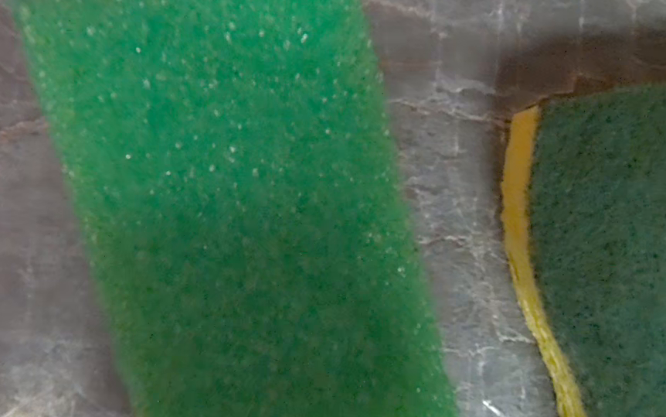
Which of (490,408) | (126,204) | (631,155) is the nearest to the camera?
(126,204)

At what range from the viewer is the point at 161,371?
10.3 centimetres

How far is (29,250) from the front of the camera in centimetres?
11.5

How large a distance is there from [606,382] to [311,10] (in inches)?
3.88

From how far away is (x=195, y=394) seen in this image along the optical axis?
0.343 feet

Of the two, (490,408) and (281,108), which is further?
(490,408)

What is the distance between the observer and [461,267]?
0.138m

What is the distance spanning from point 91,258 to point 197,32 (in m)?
0.047

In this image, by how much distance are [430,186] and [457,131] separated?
0.048ft

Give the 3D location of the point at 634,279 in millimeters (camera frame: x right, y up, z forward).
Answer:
(64, -15, 121)

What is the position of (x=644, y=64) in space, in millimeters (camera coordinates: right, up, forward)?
(80, 35, 146)

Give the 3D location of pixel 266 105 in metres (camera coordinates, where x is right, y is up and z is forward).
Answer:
(-0.014, 0.019, 0.105)

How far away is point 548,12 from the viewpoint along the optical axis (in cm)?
13.9

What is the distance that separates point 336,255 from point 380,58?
4.9cm

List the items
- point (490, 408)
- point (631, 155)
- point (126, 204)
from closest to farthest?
point (126, 204), point (631, 155), point (490, 408)

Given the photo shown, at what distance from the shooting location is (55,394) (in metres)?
0.117

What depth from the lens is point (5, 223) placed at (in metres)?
0.113

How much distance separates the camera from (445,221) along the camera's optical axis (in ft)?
0.448

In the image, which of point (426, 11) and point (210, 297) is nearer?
point (210, 297)

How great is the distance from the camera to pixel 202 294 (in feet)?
0.340

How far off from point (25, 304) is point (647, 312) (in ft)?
0.459

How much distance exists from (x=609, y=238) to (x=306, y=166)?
0.068 meters
